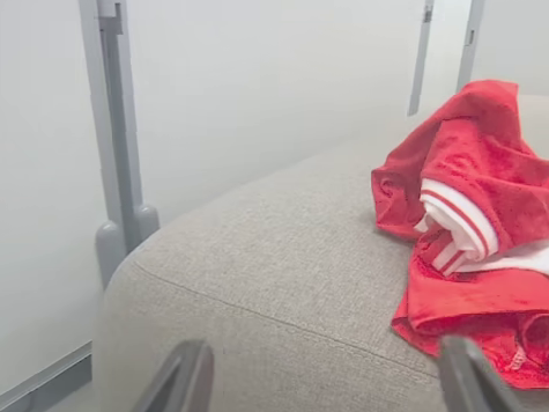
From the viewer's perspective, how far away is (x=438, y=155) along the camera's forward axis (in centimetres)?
42.3

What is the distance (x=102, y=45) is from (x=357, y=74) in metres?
0.677

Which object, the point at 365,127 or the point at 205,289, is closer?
the point at 205,289

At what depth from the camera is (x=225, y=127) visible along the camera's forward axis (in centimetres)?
97.5

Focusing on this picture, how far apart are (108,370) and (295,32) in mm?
753

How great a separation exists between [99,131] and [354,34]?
659 millimetres

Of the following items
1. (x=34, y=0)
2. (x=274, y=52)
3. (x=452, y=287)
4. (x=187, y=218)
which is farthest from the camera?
(x=274, y=52)

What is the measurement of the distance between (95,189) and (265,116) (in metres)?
0.374

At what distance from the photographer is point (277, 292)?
1.357 ft

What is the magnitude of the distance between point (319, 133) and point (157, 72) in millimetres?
466

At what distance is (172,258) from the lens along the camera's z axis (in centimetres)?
47.5

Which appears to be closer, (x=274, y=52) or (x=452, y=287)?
(x=452, y=287)

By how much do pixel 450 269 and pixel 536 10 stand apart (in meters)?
1.182

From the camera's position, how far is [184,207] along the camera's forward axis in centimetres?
93.5

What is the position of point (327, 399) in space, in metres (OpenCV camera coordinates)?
(0.035, 0.128, 0.360)

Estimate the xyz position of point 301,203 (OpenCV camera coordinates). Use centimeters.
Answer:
(2.6, -0.2, 53.4)

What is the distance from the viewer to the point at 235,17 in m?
0.928

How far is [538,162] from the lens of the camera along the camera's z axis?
0.390 m

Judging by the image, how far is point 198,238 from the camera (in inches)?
19.33

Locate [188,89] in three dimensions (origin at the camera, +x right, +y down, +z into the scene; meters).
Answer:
(-0.122, -0.166, 0.889)

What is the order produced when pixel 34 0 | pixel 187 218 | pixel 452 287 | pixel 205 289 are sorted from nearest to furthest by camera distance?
pixel 452 287, pixel 205 289, pixel 187 218, pixel 34 0

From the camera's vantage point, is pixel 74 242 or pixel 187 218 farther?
pixel 74 242

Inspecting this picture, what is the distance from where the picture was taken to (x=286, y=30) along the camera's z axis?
104.1cm
